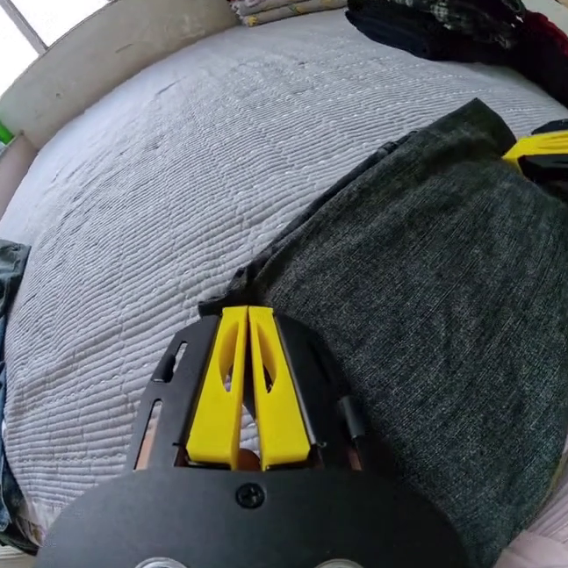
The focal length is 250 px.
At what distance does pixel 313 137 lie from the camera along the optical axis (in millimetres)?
314

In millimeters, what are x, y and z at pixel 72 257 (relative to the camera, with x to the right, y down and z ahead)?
(-370, -54, 336)

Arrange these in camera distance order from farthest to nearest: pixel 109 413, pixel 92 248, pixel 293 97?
pixel 293 97 → pixel 92 248 → pixel 109 413

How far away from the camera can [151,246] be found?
283 mm

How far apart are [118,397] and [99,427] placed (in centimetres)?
4.7

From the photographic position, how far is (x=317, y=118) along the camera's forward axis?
1.111 ft

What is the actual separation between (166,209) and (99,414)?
0.27 meters

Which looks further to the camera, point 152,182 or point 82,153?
point 82,153

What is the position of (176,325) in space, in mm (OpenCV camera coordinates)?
(-102, 38, 217)

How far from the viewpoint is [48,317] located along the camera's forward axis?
28.4 cm

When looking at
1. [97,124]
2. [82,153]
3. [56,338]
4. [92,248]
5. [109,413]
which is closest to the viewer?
[109,413]

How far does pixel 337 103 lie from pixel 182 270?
0.37m

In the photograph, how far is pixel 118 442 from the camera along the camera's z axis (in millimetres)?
176

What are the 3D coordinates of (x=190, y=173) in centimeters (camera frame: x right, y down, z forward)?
(-13.8, -17.0, 34.0)

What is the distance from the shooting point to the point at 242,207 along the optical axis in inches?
10.48

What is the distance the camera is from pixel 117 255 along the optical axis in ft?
0.95

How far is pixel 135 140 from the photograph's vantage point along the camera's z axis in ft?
1.65

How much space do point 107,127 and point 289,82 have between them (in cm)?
76.9

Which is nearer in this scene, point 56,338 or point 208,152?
point 56,338

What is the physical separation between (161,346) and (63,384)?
0.17m

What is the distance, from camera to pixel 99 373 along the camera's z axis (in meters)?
0.21

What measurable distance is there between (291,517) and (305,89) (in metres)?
0.57

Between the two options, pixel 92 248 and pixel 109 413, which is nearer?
pixel 109 413
